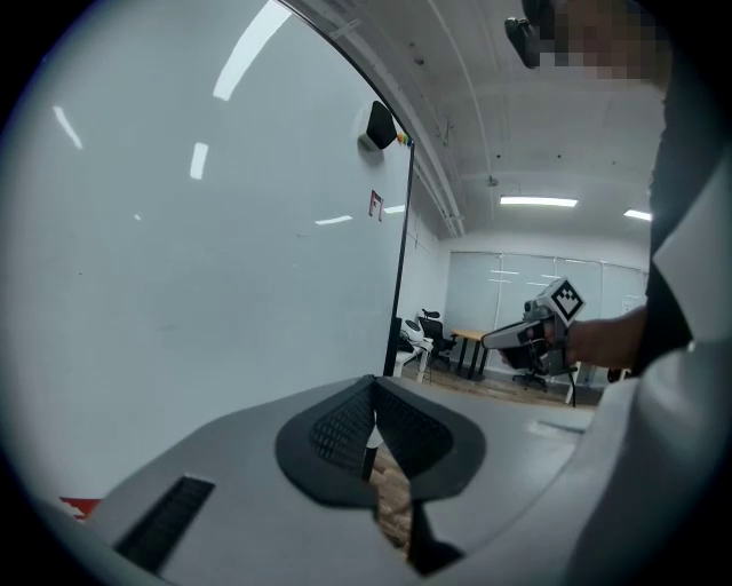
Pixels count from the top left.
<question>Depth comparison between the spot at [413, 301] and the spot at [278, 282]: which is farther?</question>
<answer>the spot at [413, 301]</answer>
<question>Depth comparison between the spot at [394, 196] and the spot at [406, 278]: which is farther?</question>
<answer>the spot at [406, 278]</answer>
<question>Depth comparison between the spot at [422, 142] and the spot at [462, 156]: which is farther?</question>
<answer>the spot at [462, 156]</answer>
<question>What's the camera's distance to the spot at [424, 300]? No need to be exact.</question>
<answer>3.1 m</answer>
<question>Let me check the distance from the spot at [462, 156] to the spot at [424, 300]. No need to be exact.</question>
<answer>2.6 m</answer>
